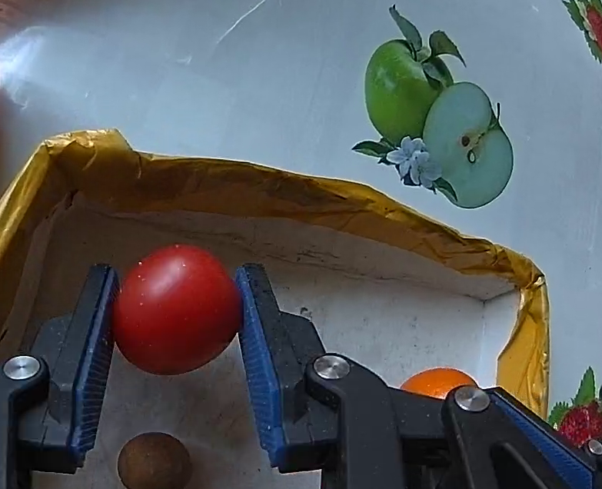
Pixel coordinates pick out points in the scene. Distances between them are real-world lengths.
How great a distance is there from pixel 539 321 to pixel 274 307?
4.67 inches

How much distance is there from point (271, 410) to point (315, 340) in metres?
0.02

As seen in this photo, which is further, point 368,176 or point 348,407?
point 368,176

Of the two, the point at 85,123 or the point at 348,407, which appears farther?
the point at 85,123

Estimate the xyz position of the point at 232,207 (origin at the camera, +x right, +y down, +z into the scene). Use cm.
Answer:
(-2.0, -1.1, 13.8)

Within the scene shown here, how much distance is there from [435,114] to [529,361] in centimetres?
11.6

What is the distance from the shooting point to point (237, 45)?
17.8 cm

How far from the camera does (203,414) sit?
0.480ft

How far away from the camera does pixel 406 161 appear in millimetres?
202

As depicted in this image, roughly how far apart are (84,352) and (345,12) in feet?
0.59

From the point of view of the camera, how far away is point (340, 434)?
75 millimetres

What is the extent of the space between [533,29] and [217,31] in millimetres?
190

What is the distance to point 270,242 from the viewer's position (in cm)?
15.8

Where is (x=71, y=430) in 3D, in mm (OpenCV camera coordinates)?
(-36, 33, 69)

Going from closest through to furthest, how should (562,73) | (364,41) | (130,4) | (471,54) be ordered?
(130,4), (364,41), (471,54), (562,73)

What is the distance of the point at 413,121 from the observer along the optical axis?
0.20 metres

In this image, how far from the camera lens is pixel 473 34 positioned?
220 mm

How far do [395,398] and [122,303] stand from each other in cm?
6.4

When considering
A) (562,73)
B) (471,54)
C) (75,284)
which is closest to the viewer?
(75,284)

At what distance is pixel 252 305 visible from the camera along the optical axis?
10.7cm

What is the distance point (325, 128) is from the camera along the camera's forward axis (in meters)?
0.19

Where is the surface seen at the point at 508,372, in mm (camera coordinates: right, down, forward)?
(87, 54, 177)
